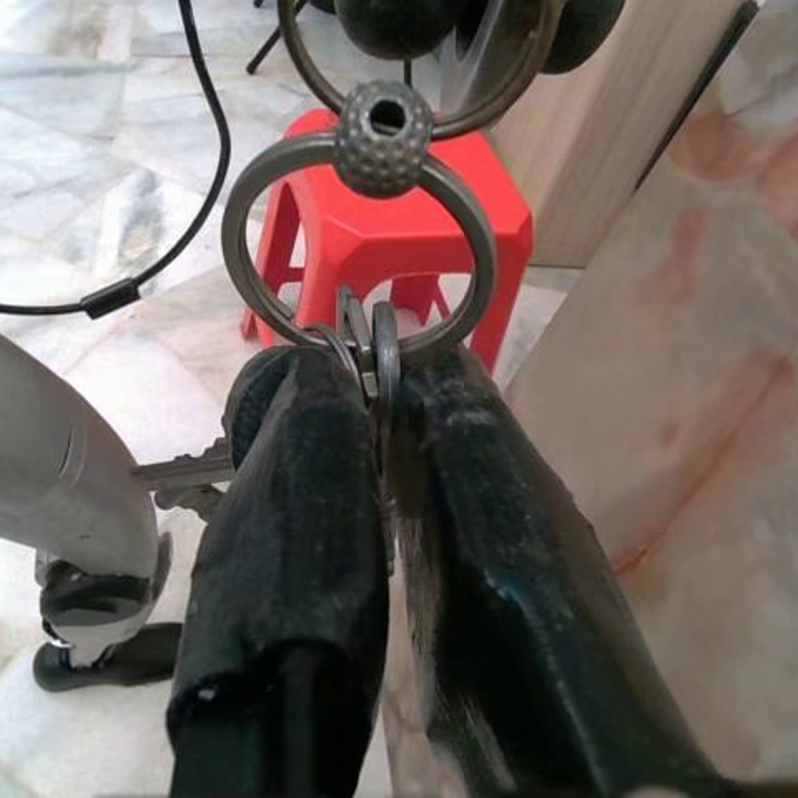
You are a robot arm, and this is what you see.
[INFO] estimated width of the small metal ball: 0.4 inches
